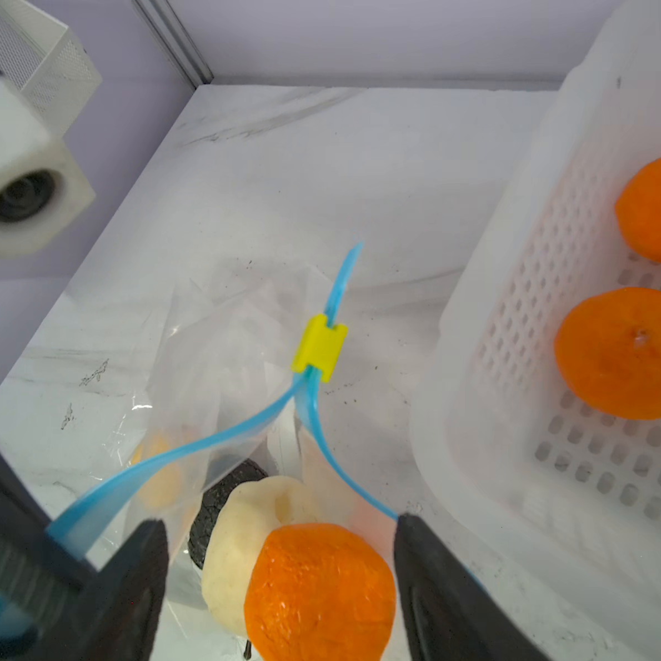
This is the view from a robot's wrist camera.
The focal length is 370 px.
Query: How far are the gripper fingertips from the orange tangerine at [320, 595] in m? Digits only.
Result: 0.077
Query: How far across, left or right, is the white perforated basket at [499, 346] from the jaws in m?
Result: right by 0.109
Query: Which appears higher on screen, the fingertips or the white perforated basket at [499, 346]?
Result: the white perforated basket at [499, 346]
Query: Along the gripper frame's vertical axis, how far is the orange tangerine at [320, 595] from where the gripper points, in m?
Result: down by 0.070
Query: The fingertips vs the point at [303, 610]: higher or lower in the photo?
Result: higher
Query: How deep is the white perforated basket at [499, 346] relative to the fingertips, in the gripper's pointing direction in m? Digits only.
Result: 0.092
